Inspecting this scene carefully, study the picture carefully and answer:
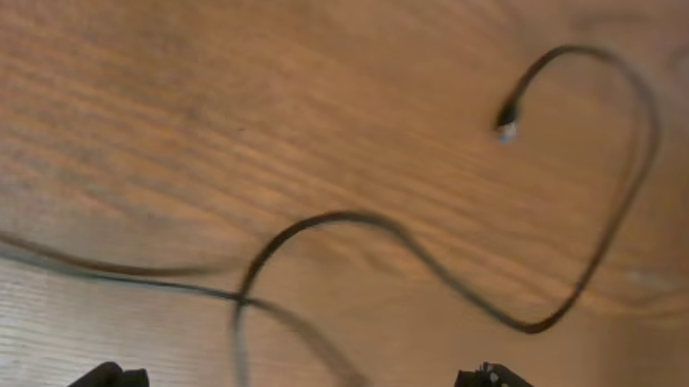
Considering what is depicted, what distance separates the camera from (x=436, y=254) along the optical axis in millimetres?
411

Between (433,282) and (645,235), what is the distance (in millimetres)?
267

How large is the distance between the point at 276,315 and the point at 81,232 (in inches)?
5.43

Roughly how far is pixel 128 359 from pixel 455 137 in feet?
0.937

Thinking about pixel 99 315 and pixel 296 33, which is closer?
pixel 99 315

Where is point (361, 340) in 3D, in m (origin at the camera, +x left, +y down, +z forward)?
(-0.011, 0.111, 0.383)

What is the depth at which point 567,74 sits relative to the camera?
0.466 m

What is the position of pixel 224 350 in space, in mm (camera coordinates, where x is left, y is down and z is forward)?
(81, 104, 331)

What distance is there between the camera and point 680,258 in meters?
0.570

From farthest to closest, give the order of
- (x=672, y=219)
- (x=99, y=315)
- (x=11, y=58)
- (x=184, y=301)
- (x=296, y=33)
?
(x=672, y=219) > (x=296, y=33) > (x=184, y=301) > (x=99, y=315) > (x=11, y=58)

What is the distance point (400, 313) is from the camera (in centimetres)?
39.9

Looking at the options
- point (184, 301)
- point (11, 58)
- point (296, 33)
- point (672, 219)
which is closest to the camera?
point (11, 58)

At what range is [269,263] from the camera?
34.3cm

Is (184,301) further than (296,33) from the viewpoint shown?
No

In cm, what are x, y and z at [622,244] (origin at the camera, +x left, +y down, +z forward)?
(-27.1, 5.1, 52.2)

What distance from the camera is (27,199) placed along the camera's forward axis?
0.270 m

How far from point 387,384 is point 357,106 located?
215 mm

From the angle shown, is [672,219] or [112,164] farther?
[672,219]

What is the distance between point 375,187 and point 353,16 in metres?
0.121

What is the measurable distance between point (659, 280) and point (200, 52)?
0.516 meters

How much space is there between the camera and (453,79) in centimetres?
40.6

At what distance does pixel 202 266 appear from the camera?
0.320 metres

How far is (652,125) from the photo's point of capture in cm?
52.9
